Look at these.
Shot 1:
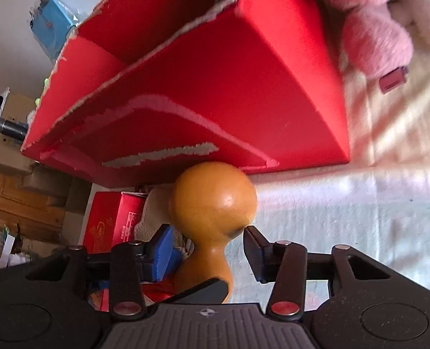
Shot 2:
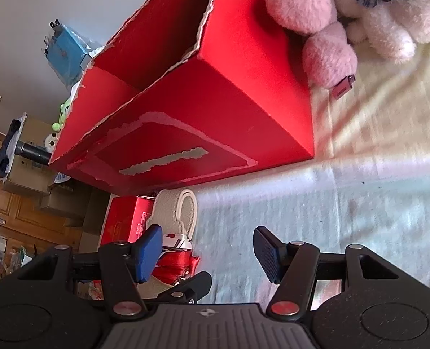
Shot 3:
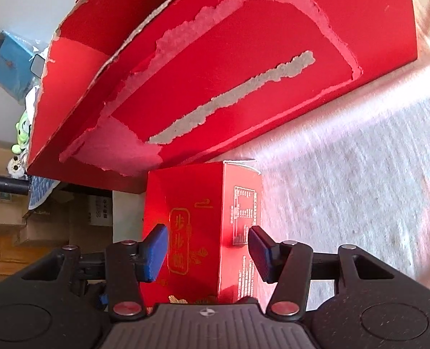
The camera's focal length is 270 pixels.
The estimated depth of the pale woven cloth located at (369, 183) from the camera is 13.5cm.
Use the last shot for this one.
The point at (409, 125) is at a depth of 12.0cm.
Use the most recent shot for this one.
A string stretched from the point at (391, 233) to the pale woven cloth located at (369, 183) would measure 3.1cm.
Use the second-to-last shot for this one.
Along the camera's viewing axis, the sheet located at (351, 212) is 14.8cm out.
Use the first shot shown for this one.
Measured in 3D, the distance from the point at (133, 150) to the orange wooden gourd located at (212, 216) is 8.9cm.
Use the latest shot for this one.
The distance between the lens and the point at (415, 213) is 11.5cm.
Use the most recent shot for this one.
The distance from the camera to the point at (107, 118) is 13.7cm.
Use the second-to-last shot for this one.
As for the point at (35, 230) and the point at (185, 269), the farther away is the point at (35, 230).
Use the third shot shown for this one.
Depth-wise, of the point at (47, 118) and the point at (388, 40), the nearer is the point at (388, 40).
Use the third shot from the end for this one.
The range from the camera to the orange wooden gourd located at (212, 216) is 13.8cm.
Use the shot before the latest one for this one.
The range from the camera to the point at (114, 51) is 31.5cm.
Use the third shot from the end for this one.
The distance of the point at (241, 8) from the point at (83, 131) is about 13.6cm.
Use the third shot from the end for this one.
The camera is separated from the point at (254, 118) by 13.7cm.
